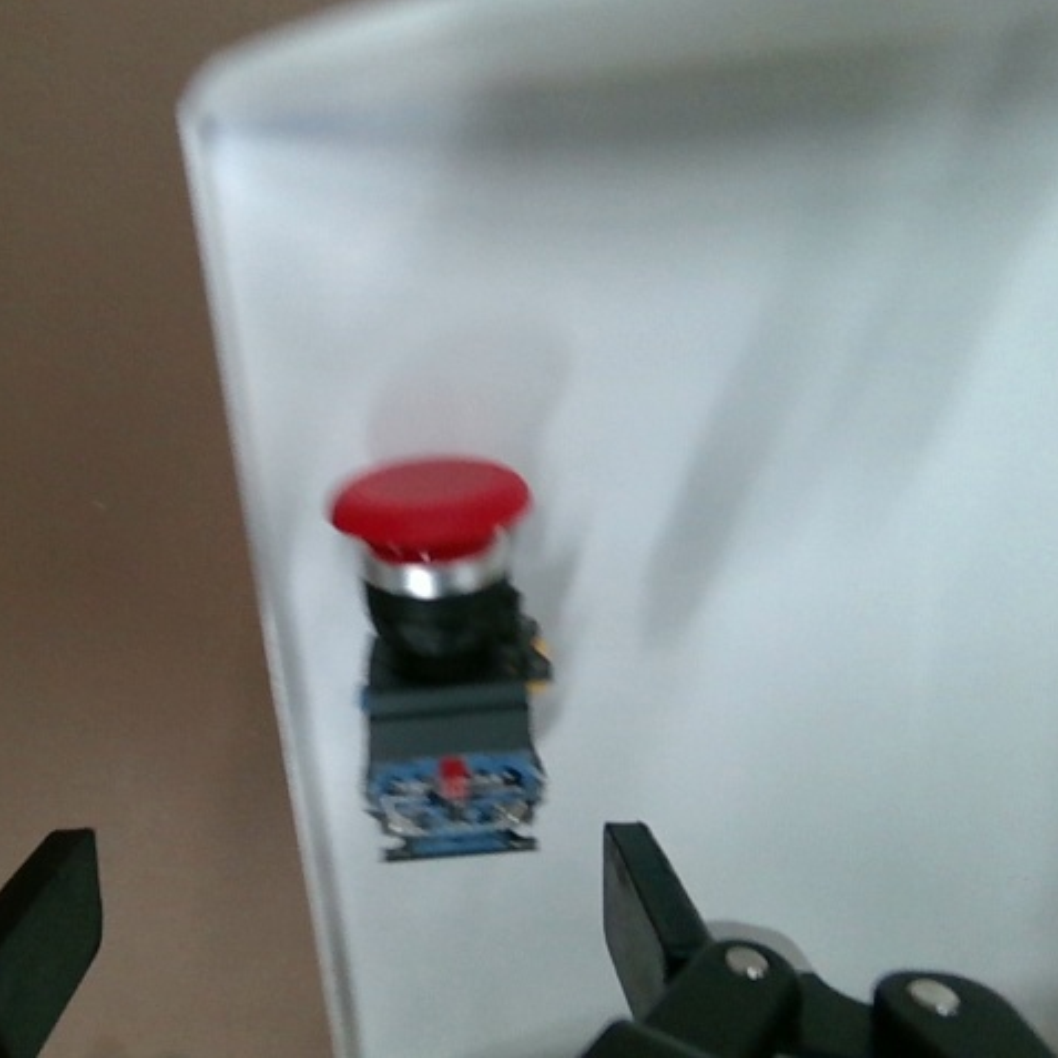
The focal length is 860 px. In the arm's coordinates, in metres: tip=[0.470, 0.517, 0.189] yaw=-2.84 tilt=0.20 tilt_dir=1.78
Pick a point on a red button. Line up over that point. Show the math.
Red button: pixel (438, 659)
Spot straight below the gripper: (375, 626)
Offset right in the image ≈ 0.019 m
Offset up in the image ≈ -0.007 m
Image right, in the arm's axes = (cos(yaw), sin(yaw)) = (cos(-2.84), sin(-2.84)) = (-0.955, -0.297)
Image up, in the arm's axes = (-sin(yaw), cos(yaw)) = (0.297, -0.955)
Move = offset right × image right + offset up × image up = 0.019 × (-0.955, -0.297) + (-0.007) × (0.297, -0.955) = (-0.020, 0.001) m
Target = tip + move = (0.470, 0.517) + (-0.020, 0.001) = (0.450, 0.518) m
Distance to move = √((-0.020)² + 0.001²) = 0.02002 m
Lined up before moving (within 0.02 m)? 0.02002 ≥ 0.02, so no
